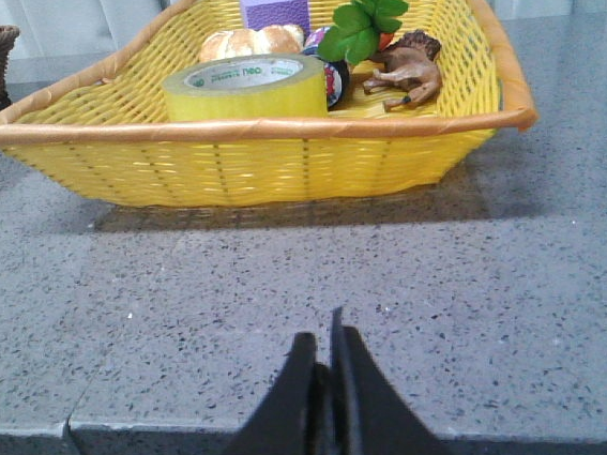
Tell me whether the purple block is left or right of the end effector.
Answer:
Going by the photo, left.
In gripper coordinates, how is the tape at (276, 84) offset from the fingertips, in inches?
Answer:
In the end effector's own frame, reaching the tape at (276, 84) takes a move of 1.2 inches to the left, 1.5 inches up and 9.7 inches forward.
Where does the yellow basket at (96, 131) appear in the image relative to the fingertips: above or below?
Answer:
The yellow basket at (96, 131) appears above the fingertips in the image.
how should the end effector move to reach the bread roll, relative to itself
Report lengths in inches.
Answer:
That's 1.7 inches to the left, 2.5 inches up and 15.4 inches forward.
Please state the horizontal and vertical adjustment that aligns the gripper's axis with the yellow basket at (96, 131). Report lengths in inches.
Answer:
Translate 4.6 inches to the left and 0.8 inches up.
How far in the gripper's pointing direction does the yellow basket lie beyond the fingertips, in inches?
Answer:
Estimated 6.8 inches.
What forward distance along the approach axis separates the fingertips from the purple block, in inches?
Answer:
Looks like 17.2 inches.
